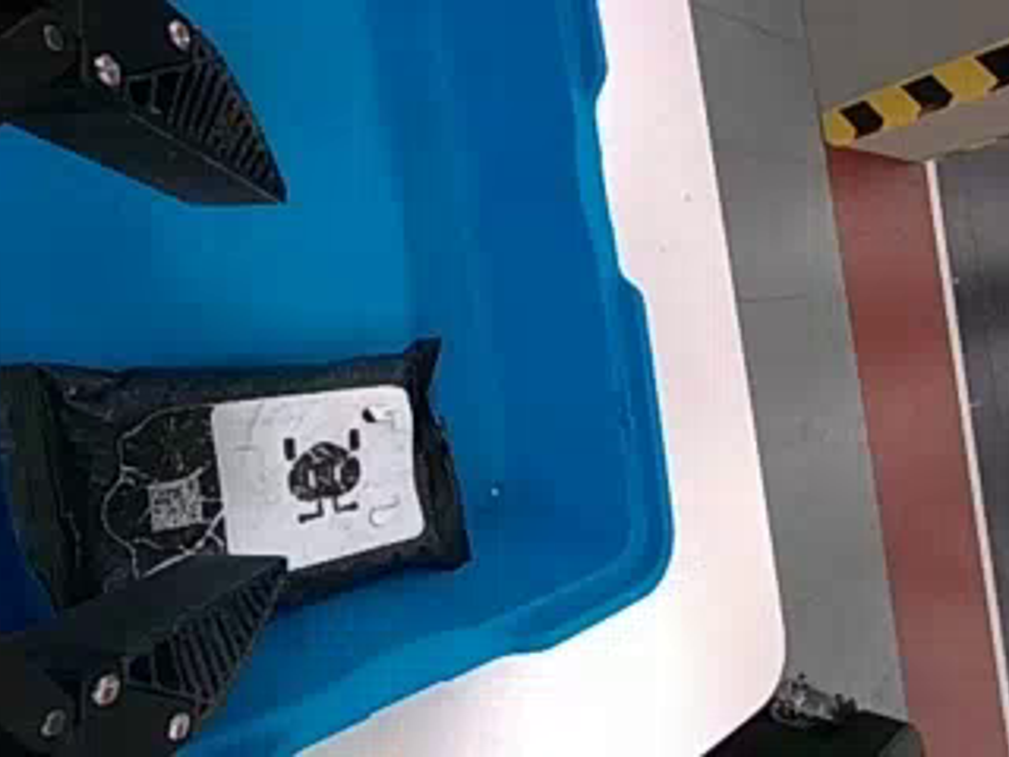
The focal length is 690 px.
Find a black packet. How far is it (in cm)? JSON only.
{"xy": [253, 462], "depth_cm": 22.0}
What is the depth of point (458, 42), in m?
0.303
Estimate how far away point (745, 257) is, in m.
1.864
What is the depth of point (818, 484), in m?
2.027
